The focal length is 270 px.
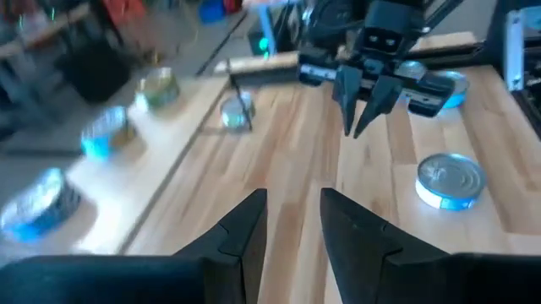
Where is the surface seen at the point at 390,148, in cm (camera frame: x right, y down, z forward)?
(21.7, -1.1, 50.2)

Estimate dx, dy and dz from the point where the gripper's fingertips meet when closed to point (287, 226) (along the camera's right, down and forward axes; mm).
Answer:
(15, 96, 327)

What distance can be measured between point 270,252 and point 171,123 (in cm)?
26.7

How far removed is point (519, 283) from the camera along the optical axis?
36mm

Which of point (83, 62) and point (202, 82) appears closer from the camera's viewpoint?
point (202, 82)

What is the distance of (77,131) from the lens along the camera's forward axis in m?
2.796

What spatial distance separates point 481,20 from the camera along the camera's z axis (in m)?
0.774

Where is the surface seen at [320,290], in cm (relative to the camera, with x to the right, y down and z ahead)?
(6.3, 17.8, 35.7)

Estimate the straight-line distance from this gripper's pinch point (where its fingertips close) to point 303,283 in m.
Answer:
0.303

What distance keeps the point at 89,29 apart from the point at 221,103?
3.723 meters

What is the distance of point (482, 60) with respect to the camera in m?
0.606

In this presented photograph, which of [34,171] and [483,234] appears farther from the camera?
[34,171]

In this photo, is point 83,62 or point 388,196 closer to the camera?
point 388,196

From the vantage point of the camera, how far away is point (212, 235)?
67 mm

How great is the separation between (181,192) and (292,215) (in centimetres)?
23.9

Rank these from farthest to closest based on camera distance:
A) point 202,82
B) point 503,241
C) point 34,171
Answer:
point 34,171 > point 202,82 > point 503,241

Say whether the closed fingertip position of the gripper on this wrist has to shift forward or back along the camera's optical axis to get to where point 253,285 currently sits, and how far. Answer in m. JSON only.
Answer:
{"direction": "back", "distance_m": 0.036}

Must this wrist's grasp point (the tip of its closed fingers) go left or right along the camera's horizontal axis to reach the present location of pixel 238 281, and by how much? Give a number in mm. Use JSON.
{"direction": "left", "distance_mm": 17}

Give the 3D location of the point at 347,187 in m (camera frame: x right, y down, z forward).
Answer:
(0.128, 0.055, 0.463)

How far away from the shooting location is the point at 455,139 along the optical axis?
48.0 cm

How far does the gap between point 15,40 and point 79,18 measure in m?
0.802

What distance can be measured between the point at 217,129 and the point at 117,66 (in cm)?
330.2

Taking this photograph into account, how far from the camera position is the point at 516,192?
385 mm

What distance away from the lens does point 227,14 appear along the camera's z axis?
4.397 meters

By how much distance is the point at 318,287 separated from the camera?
0.359 m

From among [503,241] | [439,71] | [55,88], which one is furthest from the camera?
[55,88]

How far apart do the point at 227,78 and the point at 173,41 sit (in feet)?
13.178
